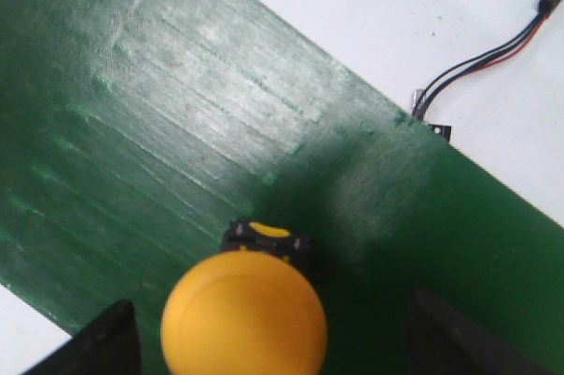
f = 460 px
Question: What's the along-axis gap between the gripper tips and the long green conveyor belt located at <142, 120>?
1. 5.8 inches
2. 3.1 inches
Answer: 2.

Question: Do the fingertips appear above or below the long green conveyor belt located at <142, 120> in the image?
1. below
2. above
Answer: 1.

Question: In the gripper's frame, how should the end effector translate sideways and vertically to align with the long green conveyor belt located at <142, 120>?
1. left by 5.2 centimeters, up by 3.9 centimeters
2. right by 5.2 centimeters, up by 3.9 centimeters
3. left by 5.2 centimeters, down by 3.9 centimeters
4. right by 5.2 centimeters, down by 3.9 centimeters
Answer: 1.

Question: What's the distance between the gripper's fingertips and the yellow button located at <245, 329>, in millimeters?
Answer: 14 millimeters

